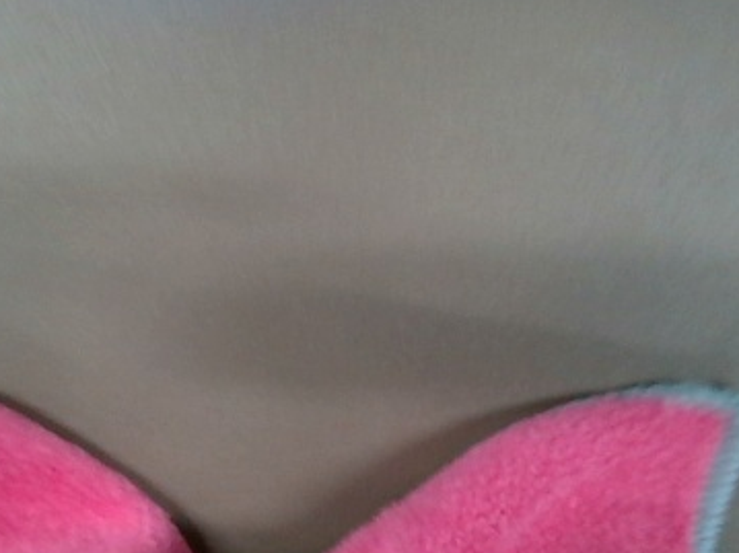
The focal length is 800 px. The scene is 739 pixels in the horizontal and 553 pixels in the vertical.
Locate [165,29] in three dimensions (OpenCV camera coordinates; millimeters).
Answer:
(-40, -48, 154)

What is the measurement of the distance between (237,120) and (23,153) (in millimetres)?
43

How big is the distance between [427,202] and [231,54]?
0.05 meters

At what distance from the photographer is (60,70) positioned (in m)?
0.15

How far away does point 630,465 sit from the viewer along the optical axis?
169 mm

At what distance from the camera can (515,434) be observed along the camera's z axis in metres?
0.17

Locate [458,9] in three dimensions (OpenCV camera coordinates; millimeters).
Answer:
(16, -51, 161)

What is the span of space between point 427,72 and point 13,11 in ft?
0.27

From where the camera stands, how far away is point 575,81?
16.5 cm

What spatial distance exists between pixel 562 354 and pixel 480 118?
0.05 m

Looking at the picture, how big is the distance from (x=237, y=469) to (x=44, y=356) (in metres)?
0.05

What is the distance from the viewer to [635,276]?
0.563ft

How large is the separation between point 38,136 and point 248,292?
52 millimetres

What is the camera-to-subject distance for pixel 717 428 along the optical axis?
0.17 metres

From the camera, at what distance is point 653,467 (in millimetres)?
171

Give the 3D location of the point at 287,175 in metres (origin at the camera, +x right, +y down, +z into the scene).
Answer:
(-0.017, -0.020, 0.160)

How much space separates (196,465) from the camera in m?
0.17

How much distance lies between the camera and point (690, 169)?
17.0 centimetres
